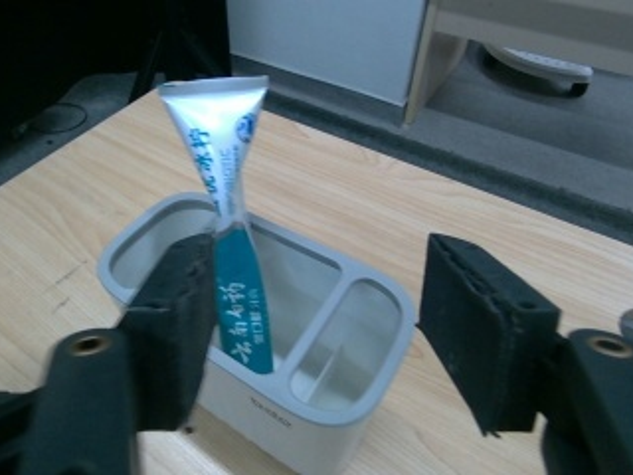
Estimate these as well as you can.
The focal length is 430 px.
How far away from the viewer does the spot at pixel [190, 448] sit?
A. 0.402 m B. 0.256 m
B. 0.256 m
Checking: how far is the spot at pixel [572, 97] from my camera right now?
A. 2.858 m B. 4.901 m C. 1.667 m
C. 1.667 m
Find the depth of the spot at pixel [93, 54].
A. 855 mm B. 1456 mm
B. 1456 mm
